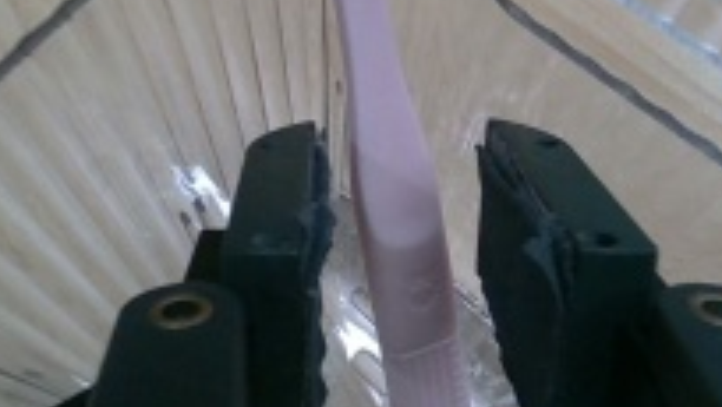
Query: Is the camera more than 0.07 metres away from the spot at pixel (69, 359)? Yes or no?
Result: yes
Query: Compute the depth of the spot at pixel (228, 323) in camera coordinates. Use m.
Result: 0.07 metres
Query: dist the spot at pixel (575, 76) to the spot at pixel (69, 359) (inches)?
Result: 6 inches
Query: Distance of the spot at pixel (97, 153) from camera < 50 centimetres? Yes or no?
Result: yes
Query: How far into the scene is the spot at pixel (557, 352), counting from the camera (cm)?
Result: 8 centimetres
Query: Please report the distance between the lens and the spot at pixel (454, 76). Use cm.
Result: 21 centimetres
